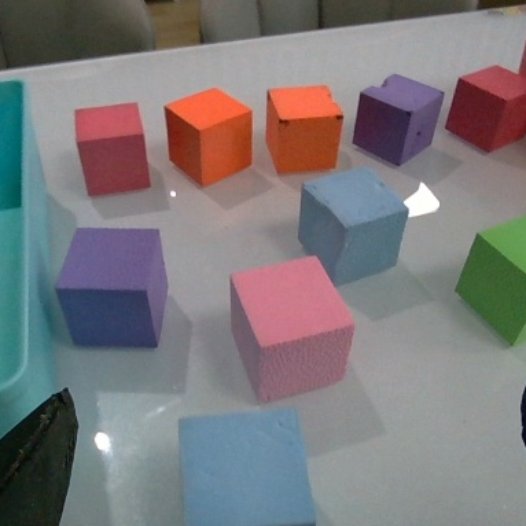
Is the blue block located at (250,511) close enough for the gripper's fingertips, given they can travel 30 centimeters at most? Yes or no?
Yes
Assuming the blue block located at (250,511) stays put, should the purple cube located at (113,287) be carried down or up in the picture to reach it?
Down
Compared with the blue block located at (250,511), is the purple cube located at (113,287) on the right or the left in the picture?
Left
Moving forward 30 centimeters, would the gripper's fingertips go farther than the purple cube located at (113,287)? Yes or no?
Yes
